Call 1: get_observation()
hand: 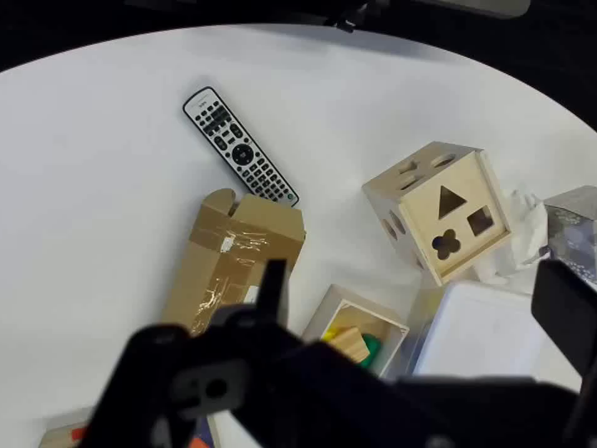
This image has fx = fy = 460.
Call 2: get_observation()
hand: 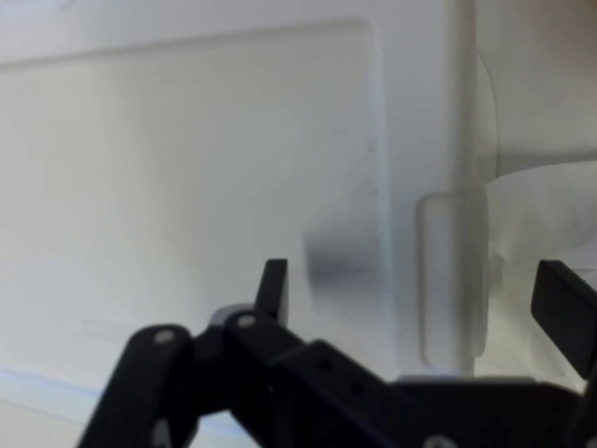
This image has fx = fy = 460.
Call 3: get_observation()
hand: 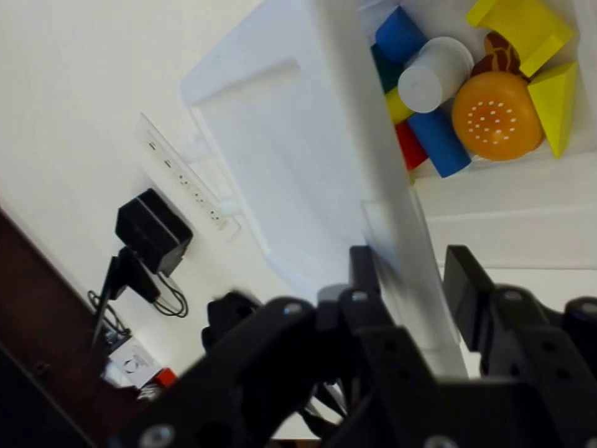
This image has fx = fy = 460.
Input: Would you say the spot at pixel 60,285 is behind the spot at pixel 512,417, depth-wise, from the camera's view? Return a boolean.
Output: True
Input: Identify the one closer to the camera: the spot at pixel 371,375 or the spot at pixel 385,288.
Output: The spot at pixel 371,375
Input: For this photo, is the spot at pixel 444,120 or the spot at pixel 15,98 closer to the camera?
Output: The spot at pixel 444,120
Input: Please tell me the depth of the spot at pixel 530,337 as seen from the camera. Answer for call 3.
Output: 98 millimetres
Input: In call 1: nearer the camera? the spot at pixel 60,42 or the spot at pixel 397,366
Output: The spot at pixel 397,366
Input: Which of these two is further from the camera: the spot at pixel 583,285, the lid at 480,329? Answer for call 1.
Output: The lid at 480,329
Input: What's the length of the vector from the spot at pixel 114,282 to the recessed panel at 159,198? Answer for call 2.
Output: 52 millimetres
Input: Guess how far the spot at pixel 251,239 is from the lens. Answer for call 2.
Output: 165 millimetres
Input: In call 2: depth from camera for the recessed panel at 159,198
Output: 179 millimetres
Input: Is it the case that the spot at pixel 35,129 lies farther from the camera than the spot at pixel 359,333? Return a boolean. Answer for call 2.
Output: True
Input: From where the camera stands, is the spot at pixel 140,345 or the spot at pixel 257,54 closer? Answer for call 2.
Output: The spot at pixel 140,345
